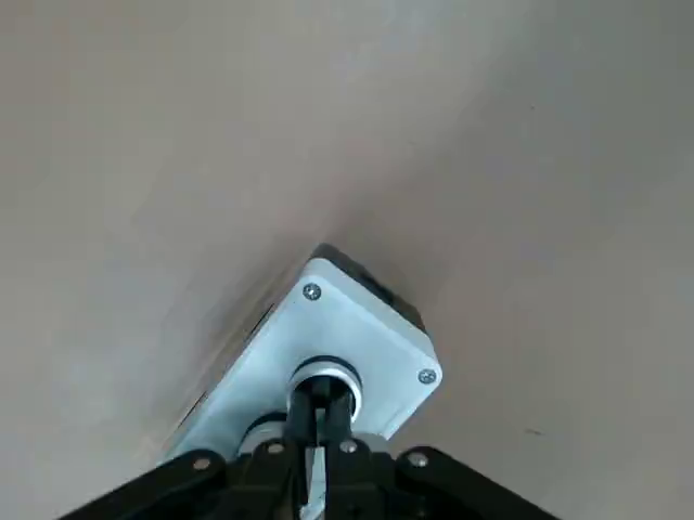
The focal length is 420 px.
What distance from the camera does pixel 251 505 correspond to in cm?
8.0

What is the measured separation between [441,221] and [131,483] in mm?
174

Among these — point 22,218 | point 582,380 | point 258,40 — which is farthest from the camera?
point 582,380

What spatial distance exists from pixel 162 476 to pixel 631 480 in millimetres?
282

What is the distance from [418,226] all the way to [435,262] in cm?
2.2

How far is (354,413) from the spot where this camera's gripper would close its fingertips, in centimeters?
1.3

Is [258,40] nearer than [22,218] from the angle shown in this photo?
Yes

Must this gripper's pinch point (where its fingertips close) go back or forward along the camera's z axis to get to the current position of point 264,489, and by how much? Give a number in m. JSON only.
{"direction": "back", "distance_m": 0.069}

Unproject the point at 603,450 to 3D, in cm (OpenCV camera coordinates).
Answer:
(15.4, 11.4, 25.1)

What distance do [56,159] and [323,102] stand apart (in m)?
0.139

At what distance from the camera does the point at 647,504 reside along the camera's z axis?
0.854 ft

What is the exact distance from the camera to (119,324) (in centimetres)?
23.4

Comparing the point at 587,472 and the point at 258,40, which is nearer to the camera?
the point at 258,40

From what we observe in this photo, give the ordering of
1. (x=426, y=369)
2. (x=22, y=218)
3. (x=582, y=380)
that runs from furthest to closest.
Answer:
1. (x=582, y=380)
2. (x=22, y=218)
3. (x=426, y=369)

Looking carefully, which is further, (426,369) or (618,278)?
(618,278)

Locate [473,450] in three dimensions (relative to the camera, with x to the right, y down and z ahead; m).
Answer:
(0.075, 0.114, 0.252)

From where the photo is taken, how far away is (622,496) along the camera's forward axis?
259 millimetres

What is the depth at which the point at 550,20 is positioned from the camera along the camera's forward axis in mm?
196

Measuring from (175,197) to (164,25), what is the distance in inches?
3.21

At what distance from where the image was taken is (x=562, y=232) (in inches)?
8.66

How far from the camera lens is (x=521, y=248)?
0.729 feet

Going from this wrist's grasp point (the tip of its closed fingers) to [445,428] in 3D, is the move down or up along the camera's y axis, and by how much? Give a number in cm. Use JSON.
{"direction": "down", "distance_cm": 4.4}

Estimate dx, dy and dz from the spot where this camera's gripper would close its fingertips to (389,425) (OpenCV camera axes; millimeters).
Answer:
(26, 14, 20)

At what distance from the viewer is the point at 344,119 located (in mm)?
207

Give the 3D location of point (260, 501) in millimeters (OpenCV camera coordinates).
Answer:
(-17, 47, 81)

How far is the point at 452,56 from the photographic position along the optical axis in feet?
0.657
